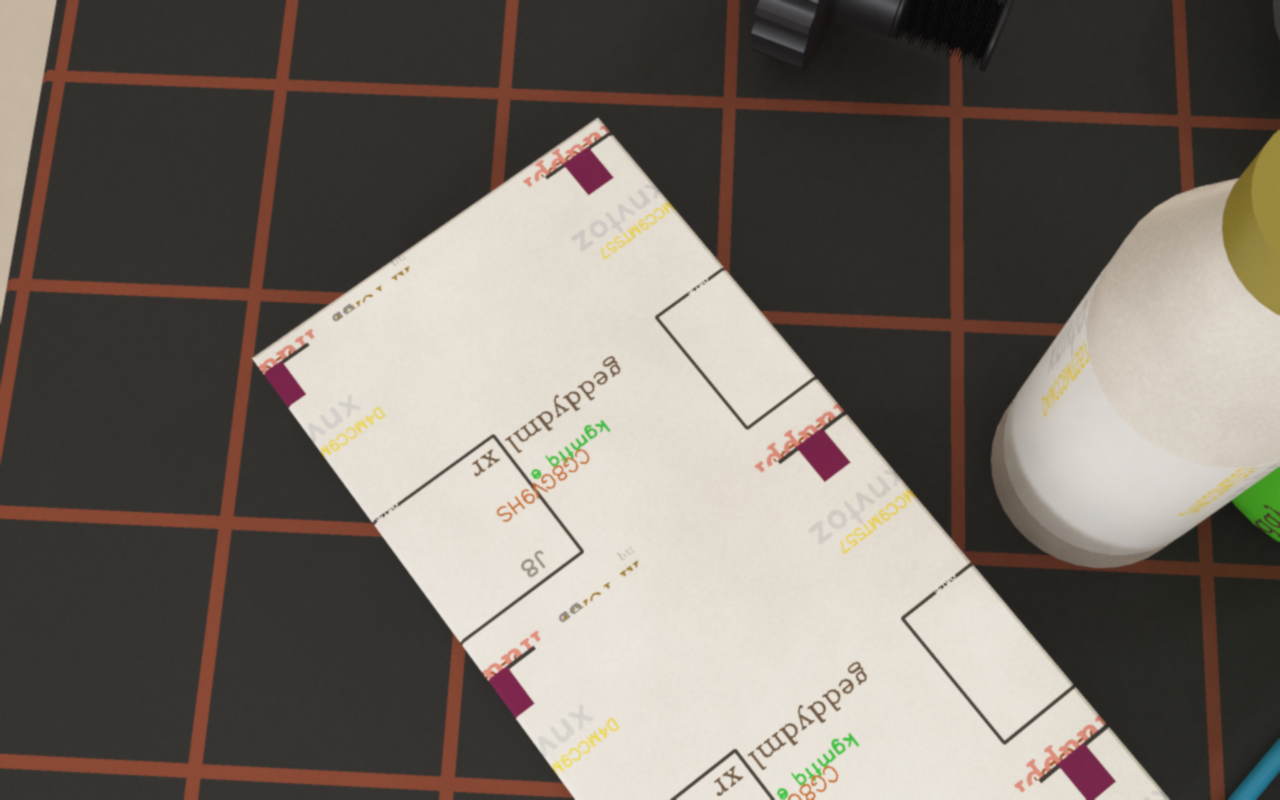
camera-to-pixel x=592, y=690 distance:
33cm
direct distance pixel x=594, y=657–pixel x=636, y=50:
16cm
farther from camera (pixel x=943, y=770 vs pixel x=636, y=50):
pixel x=636, y=50
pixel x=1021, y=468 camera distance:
35cm
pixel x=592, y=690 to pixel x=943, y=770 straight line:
7cm
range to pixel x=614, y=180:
36cm
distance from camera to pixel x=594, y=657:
33cm
